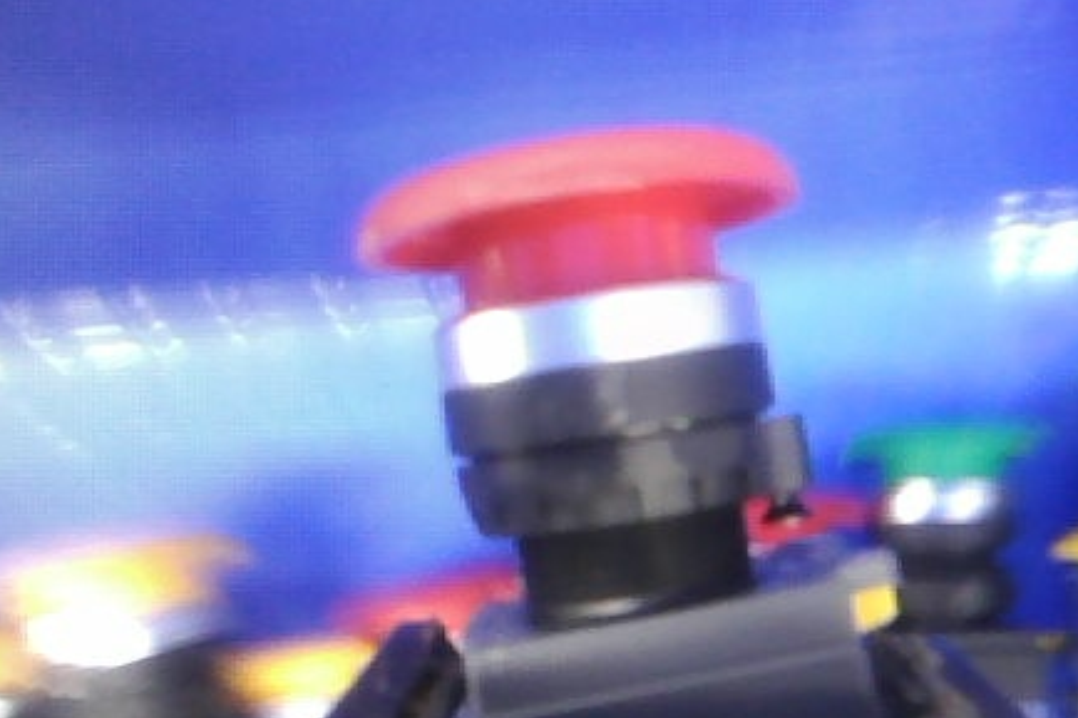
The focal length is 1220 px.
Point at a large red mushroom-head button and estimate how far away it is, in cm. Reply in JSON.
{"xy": [572, 214], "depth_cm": 10.4}
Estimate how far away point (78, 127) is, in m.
0.27
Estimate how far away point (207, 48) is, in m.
0.24
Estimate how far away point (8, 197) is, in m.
0.29
